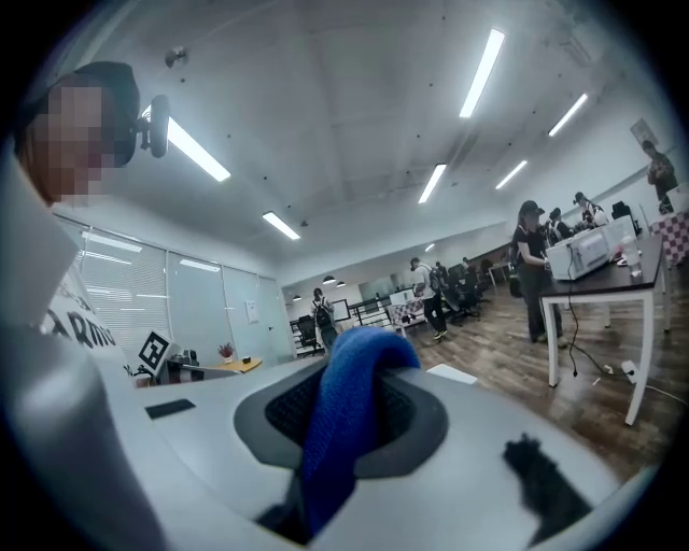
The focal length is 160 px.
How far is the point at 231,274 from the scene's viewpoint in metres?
2.804

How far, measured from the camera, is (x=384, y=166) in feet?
10.153

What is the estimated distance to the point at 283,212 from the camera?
3.676 meters

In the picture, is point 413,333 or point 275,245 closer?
point 413,333

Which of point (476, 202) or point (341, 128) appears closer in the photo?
point (341, 128)

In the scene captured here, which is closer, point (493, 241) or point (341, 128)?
point (341, 128)

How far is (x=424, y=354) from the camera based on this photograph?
2.227 m

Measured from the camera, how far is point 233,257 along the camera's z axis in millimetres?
2959

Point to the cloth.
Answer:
(347, 420)

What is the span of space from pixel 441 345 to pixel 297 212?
13.883ft

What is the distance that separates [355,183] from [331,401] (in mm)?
4100

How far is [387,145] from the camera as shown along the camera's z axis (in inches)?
101.60

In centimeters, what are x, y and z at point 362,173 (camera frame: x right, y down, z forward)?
(33.1, -230.2, 322.5)

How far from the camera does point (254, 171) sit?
7.725 feet

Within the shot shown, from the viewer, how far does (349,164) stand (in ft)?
9.529

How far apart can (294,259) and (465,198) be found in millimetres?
5937

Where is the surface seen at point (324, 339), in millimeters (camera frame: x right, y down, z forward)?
(-427, 1167, 2936)

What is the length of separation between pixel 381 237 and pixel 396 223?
2.121 feet
